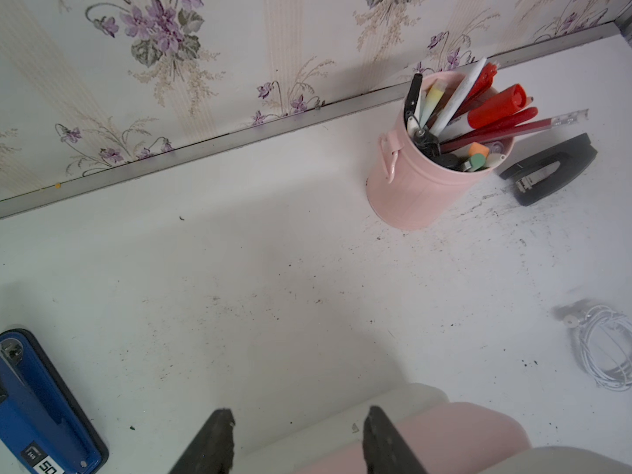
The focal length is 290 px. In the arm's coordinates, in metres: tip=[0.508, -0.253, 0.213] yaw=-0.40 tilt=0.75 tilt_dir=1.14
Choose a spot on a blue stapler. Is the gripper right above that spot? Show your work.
Blue stapler: pixel (2, 378)
Going straight down, the gripper lands at: (291, 369)
Gap right in the image ≈ -0.240 m
Gap up in the image ≈ -0.003 m
Image right, in the arm's axes = (cos(yaw), sin(yaw)) = (cos(-0.40), sin(-0.40)) = (0.921, -0.389)
Image up, in the arm's axes = (-sin(yaw), cos(yaw)) = (0.389, 0.921)
Move = gap right × image right + gap up × image up = -0.240 × (0.921, -0.389) + (-0.003) × (0.389, 0.921) = (-0.222, 0.091) m
New position = tip + move = (0.508, -0.253) + (-0.222, 0.091) = (0.286, -0.162) m
Length of the move = √((-0.222)² + 0.091²) = 0.240 m
Lined up (within 0.02 m)? 0.240 ≥ 0.02, so no
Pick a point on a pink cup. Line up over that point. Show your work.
Pink cup: pixel (413, 188)
Going straight down, the gripper lands at: (291, 369)
Gap right in the image ≈ 0.108 m
Gap up in the image ≈ 0.150 m
Image right, in the arm's axes = (cos(yaw), sin(yaw)) = (cos(-0.40), sin(-0.40)) = (0.921, -0.389)
Image up, in the arm's axes = (-sin(yaw), cos(yaw)) = (0.389, 0.921)
Move = gap right × image right + gap up × image up = 0.108 × (0.921, -0.389) + 0.150 × (0.389, 0.921) = (0.158, 0.096) m
New position = tip + move = (0.508, -0.253) + (0.158, 0.096) = (0.666, -0.157) m
Length of the move = √(0.158² + 0.096²) = 0.185 m
Already lined up (within 0.02 m)? 0.185 ≥ 0.02, so no
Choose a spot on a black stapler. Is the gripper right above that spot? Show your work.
Black stapler: pixel (573, 154)
Going straight down, the gripper lands at: (291, 369)
Gap right in the image ≈ 0.322 m
Gap up in the image ≈ 0.220 m
Image right, in the arm's axes = (cos(yaw), sin(yaw)) = (cos(-0.40), sin(-0.40)) = (0.921, -0.389)
Image up, in the arm's axes = (-sin(yaw), cos(yaw)) = (0.389, 0.921)
Move = gap right × image right + gap up × image up = 0.322 × (0.921, -0.389) + 0.220 × (0.389, 0.921) = (0.382, 0.077) m
New position = tip + move = (0.508, -0.253) + (0.382, 0.077) = (0.890, -0.176) m
Length of the move = √(0.382² + 0.077²) = 0.390 m
Lined up (within 0.02 m)? 0.390 ≥ 0.02, so no
